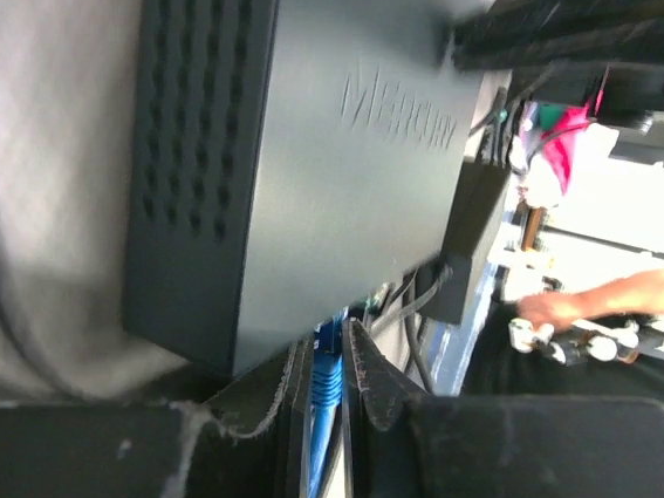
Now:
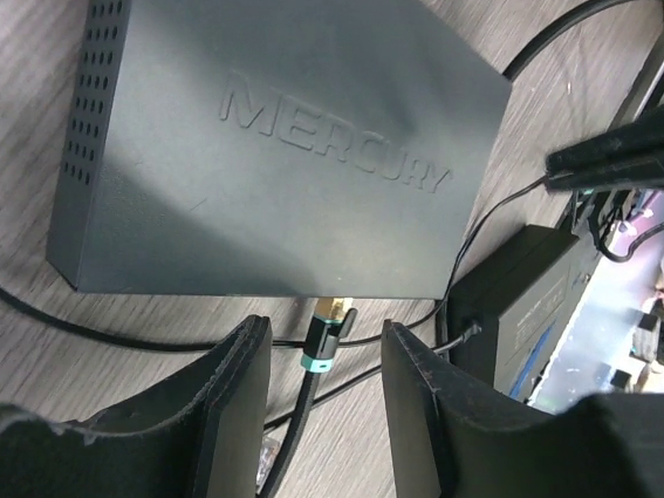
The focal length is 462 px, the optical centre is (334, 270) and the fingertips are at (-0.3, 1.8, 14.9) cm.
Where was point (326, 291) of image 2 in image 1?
[386, 277]
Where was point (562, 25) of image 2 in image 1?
out of view
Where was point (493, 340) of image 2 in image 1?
[465, 278]
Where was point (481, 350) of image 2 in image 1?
[456, 291]
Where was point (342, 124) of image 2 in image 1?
[408, 93]
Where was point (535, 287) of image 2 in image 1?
[490, 220]
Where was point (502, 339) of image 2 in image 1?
[472, 275]
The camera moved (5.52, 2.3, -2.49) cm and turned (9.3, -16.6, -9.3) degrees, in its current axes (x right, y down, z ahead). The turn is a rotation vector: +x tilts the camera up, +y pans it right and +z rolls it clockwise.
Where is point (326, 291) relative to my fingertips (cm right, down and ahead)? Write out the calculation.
In image 1: (386, 277)
Lens distortion: small
Without the rotation = (386, 277) rotated by (-9.3, 16.6, 9.3) degrees = (524, 378)
Shift in x = 524 − 326 = 198 px
Pixels from centre = 524 − 334 = 190 px
Depth = (focal length × move right − pixels from centre × move ahead) ÷ shift = (462 × 5.52 − 190 × (-2.49)) ÷ 198 = (2550.24 − (-473.1)) ÷ 198 = 3023.34 ÷ 198 = 15.3 cm
Right of the camera = (x − centre x) × depth ÷ focal length = (326 − 334) × 15.3 ÷ 462 = -0.3 cm
Down from the camera = (y − centre y) × depth ÷ focal length = (291 − 270) × 15.3 ÷ 462 = 0.7 cm
Offset = (right, down, depth) − fingertips = (-0.3, 0.7, 15.3) − (-0.3, 1.8, 14.9) = (0.0, -1.1, 0.4) cm
Between the fingers? maybe
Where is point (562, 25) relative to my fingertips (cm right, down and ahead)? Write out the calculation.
In image 1: out of view, so can't triangulate
Estimated depth ≈ 19.8 cm
Right of the camera ≈ 9.9 cm
Down from the camera ≈ -10.7 cm
Offset = (right, down, depth) − fingertips = (9.9, -10.7, 19.8) − (-0.3, 1.8, 14.9) = (10.2, -12.5, 4.9) cm
Between the fingers? no
